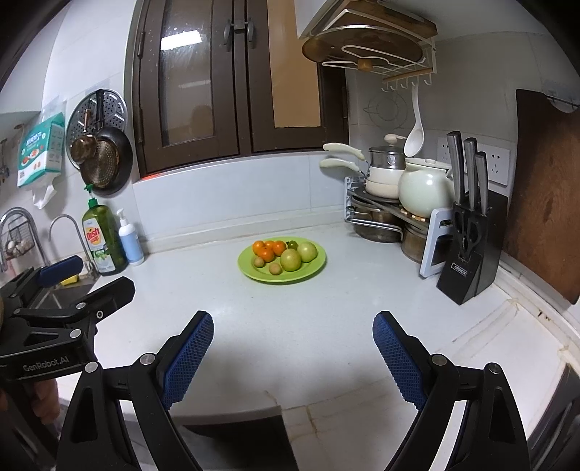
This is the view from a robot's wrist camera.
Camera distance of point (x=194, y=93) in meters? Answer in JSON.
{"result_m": 0.563}
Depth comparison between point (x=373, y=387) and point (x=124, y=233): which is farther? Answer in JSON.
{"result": "point (x=124, y=233)"}
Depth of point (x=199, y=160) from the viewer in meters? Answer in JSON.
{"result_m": 0.660}
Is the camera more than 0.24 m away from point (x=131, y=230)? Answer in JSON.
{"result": true}
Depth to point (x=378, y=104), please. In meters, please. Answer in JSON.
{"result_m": 0.590}
